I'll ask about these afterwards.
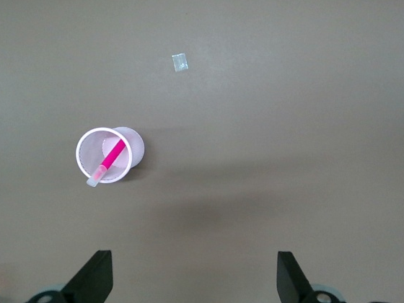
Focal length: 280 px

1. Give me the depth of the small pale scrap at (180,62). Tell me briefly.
51.9 cm.
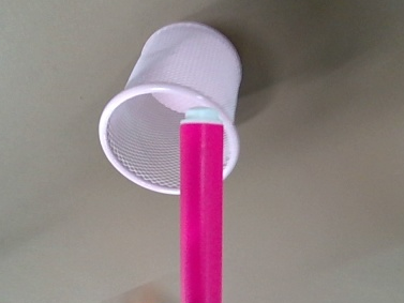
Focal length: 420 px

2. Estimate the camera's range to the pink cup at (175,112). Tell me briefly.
Approximately 36.8 cm.
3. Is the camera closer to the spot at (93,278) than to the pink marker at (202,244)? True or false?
False
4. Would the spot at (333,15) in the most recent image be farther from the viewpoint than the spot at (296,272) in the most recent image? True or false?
False
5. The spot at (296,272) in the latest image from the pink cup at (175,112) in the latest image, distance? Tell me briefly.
About 27.5 cm apart.
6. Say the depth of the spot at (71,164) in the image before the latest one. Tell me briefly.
55.9 cm, roughly.
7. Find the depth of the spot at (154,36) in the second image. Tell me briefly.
Looks like 31.9 cm.
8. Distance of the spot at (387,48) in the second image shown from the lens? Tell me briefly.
The spot at (387,48) in the second image shown sits about 30.8 cm away.
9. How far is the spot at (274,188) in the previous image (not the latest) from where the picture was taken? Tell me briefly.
55.0 cm, roughly.
